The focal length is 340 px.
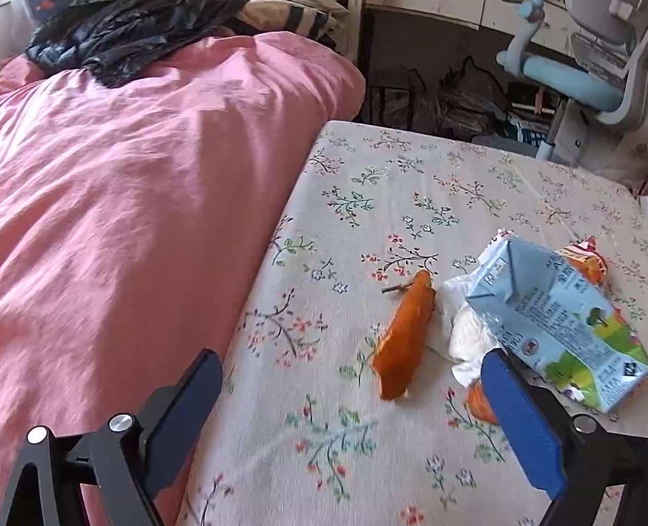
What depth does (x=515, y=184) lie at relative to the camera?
0.345 m

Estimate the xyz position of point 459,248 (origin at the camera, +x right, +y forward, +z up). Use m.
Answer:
(0.109, 0.260, 0.012)

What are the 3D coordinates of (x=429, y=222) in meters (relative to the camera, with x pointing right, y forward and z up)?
(0.091, 0.282, 0.035)

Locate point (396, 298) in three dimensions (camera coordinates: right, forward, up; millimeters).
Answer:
(47, 219, -24)

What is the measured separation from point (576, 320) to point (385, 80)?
149.7 centimetres

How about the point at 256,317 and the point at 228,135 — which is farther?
the point at 228,135

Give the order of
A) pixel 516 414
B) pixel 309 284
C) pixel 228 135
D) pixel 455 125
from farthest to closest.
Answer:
pixel 455 125
pixel 228 135
pixel 309 284
pixel 516 414

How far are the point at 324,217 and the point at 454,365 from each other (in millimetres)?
154

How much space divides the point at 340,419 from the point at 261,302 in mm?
88

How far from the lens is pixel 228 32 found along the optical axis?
0.537 m

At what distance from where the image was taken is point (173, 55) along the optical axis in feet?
1.480

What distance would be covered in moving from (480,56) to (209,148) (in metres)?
1.631

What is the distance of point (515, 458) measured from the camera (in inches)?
5.43

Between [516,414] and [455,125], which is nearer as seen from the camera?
[516,414]

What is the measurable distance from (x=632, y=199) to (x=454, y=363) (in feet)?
1.508

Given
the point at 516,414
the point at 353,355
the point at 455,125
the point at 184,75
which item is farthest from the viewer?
the point at 455,125

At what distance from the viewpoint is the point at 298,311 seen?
206mm

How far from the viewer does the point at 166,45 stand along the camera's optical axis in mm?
453

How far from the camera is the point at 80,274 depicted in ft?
0.498

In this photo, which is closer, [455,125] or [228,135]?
[228,135]

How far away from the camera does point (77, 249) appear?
0.530 ft

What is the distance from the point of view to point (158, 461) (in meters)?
0.064

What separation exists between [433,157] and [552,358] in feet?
0.900
